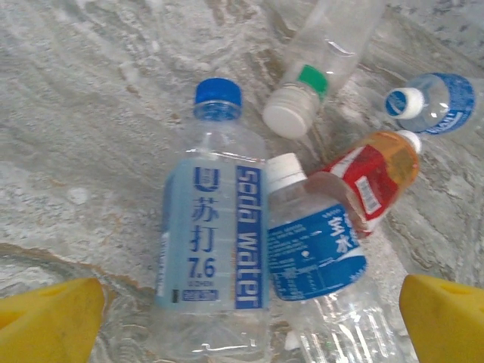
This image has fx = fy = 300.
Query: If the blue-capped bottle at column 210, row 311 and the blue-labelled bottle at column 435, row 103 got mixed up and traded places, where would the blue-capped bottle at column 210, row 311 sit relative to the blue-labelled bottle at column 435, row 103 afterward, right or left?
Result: right
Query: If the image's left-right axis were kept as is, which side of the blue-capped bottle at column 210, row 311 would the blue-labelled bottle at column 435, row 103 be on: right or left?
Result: right
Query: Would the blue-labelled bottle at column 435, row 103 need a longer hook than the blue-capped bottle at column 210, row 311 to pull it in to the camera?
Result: yes
